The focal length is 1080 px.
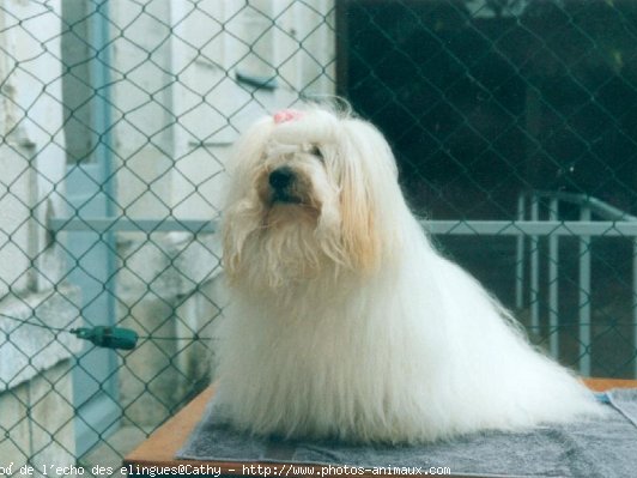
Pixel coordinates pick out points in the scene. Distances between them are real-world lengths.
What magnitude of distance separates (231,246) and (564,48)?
1.61m

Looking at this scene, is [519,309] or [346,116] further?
[519,309]

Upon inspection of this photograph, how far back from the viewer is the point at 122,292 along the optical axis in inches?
157

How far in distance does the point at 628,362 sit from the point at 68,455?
5.51 ft

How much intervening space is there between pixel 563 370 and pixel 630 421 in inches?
9.4

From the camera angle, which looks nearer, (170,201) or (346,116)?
(346,116)

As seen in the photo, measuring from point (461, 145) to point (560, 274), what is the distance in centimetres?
53

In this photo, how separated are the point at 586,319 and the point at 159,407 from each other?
1.64 m

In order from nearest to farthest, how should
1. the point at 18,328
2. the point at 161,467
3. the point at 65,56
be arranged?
the point at 161,467, the point at 18,328, the point at 65,56

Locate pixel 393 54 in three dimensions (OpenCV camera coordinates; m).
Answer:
(0.23, -0.57, 3.37)

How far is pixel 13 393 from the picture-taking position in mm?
2919

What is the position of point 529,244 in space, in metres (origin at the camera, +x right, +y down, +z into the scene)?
(0.66, 0.02, 3.36)

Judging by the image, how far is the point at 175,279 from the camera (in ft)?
13.2

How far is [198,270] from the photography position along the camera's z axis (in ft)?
13.9

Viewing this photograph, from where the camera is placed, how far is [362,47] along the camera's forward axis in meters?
3.44

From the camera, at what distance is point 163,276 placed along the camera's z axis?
398 cm

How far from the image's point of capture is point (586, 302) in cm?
322

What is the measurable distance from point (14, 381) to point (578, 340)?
1.68 metres

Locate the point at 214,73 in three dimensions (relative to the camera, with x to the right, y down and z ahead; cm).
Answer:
(-43, -69, 455)

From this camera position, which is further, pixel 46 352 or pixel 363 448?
pixel 46 352

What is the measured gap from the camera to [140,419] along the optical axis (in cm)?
405

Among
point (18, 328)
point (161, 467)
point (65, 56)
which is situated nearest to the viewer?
point (161, 467)

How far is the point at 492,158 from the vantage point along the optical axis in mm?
3278
